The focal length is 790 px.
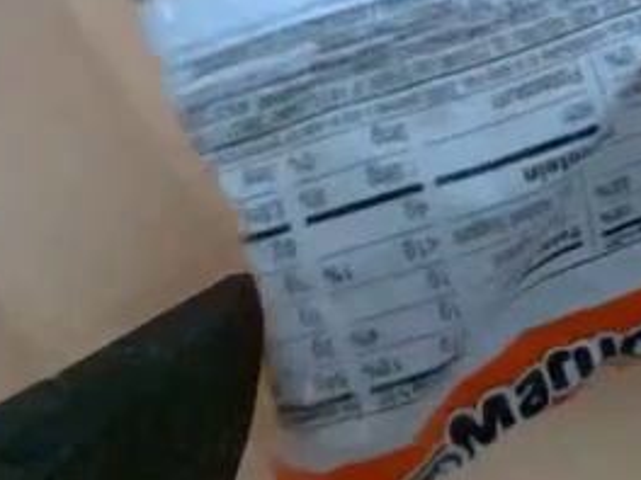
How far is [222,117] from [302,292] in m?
0.023

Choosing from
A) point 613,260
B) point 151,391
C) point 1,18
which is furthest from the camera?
point 1,18

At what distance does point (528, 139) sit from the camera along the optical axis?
0.092m

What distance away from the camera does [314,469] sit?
103 mm

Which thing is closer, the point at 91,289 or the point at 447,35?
the point at 447,35

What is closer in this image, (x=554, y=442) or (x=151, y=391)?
(x=151, y=391)

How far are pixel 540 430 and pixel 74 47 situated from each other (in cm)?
10.2

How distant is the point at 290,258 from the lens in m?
0.097

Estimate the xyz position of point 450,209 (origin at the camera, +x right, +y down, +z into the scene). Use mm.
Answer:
(16, -4, 94)

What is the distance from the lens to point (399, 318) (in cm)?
9.8

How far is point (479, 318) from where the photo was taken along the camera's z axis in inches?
3.89

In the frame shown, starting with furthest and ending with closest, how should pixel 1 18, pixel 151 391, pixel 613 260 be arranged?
pixel 1 18
pixel 613 260
pixel 151 391

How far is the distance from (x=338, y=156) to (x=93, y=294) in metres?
0.060

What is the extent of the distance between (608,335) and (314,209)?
0.043m

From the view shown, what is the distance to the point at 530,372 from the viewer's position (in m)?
0.103

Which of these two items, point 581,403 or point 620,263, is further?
point 581,403

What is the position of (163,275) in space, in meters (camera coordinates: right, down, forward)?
(-0.025, 0.006, 0.135)

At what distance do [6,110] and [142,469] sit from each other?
0.260 feet

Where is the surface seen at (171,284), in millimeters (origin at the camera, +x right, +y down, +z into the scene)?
(-24, 7, 136)

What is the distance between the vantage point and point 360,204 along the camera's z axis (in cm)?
9.5

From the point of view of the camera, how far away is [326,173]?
95 millimetres

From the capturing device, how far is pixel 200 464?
90 mm
